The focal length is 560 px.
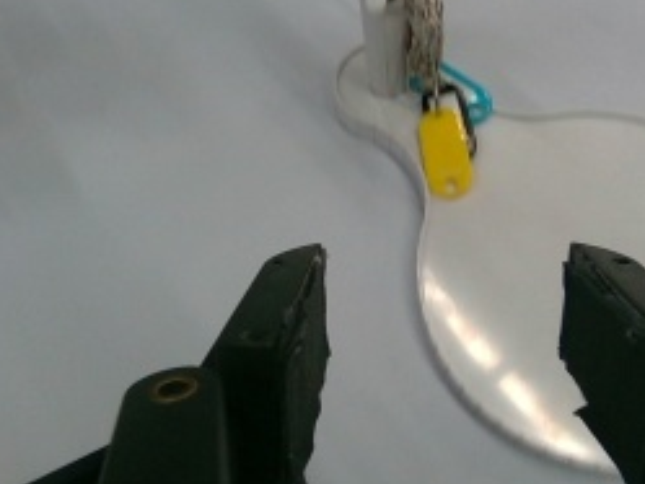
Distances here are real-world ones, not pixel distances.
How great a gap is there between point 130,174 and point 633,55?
0.914 feet

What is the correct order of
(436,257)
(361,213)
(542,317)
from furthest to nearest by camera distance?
(361,213)
(436,257)
(542,317)

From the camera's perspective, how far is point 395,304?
0.256 metres

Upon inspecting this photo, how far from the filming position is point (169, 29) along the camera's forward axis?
35.2cm

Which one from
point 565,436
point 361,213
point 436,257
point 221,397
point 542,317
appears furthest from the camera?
point 361,213

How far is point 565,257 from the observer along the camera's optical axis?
239 mm

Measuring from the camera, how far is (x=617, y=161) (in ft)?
0.844

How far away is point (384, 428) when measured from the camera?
23.4 centimetres

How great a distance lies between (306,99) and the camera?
0.314 meters

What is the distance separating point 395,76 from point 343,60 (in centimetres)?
3.9

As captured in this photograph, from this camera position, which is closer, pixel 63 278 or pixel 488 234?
pixel 488 234

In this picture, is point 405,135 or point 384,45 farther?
point 405,135

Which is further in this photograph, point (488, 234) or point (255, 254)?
point (255, 254)

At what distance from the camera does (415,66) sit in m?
0.274

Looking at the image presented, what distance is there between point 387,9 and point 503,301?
0.136 m

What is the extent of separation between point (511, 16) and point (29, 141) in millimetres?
278

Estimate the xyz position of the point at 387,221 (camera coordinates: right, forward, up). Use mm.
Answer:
(32, 274, 10)

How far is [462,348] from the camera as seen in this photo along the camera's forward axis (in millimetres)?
229

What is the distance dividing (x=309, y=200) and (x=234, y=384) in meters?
0.215

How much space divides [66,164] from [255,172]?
4.08 inches

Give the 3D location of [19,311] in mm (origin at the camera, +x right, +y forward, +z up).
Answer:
(-143, 287, -34)

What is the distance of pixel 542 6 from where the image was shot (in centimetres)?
31.5

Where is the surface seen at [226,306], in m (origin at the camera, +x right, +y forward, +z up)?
(-0.044, 0.270, -0.030)
